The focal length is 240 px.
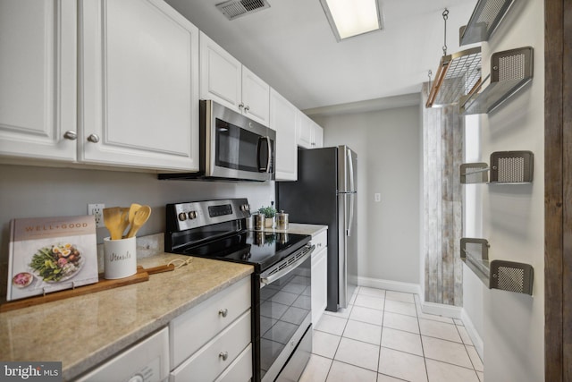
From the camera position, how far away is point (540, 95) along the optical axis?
676 millimetres

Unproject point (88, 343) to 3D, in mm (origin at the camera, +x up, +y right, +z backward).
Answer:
(-376, -485, -588)

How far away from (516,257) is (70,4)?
1.73m

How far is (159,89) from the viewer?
3.60 ft

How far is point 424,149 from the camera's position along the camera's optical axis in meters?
2.57

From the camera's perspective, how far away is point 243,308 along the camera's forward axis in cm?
112

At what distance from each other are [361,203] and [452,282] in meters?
1.33

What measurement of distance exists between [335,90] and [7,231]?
9.32 feet

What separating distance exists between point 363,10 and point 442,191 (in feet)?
6.23

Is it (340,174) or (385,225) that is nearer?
(340,174)

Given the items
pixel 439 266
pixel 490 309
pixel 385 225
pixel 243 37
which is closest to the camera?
pixel 490 309

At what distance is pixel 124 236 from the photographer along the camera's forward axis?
1.16 meters

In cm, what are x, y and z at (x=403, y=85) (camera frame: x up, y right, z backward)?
(117, 131, -266)

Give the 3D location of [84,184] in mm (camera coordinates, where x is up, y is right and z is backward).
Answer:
(29, -938, -1112)

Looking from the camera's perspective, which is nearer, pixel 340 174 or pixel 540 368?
pixel 540 368

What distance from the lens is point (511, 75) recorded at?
0.74 m

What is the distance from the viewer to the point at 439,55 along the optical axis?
204 cm

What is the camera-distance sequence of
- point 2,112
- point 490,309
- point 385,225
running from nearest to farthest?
1. point 2,112
2. point 490,309
3. point 385,225

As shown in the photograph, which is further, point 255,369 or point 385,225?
point 385,225

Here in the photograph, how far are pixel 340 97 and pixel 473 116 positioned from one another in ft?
4.66

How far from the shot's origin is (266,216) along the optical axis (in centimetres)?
232

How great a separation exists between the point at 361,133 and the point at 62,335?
338 cm

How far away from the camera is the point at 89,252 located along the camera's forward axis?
95 centimetres
